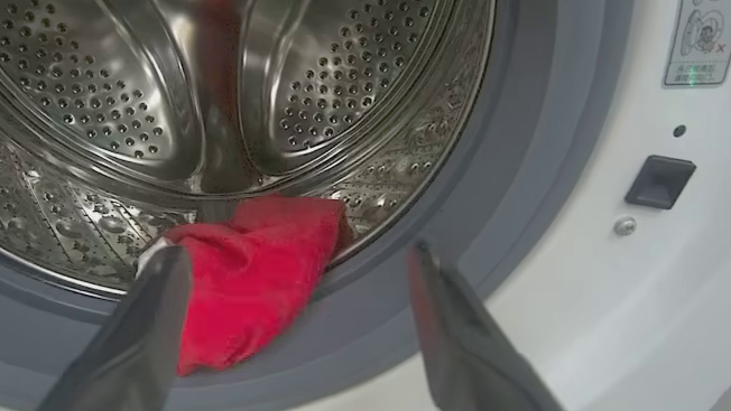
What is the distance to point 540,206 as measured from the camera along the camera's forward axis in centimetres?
22.8

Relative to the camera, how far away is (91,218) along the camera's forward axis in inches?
20.20

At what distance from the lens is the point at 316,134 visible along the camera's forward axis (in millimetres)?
580

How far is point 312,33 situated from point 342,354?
35.6 cm

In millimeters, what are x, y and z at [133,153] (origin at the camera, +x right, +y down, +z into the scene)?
(-247, -55, 564)

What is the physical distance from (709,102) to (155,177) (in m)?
0.509

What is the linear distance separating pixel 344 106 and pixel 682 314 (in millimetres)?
382

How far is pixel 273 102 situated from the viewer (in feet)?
1.816

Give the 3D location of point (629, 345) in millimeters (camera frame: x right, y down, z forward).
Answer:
(123, 66, 268)

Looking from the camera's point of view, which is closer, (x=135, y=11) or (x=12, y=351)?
(x=12, y=351)

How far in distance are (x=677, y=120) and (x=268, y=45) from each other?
1.260 feet

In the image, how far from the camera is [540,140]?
212 mm

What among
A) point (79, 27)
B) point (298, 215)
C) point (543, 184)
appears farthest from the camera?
point (79, 27)

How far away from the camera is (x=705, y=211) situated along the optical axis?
0.243 metres

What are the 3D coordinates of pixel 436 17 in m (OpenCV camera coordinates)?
(0.068, -0.178, 0.529)

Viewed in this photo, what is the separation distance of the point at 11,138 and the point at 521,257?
0.490 metres

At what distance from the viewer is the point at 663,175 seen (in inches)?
9.19

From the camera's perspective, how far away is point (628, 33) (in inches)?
7.82

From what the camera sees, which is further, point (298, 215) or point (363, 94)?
point (363, 94)

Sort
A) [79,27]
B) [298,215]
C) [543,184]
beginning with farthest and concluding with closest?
1. [79,27]
2. [298,215]
3. [543,184]

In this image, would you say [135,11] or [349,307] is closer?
[349,307]

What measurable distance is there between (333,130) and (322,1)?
0.133 m

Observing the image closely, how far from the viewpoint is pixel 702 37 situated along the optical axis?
0.671ft
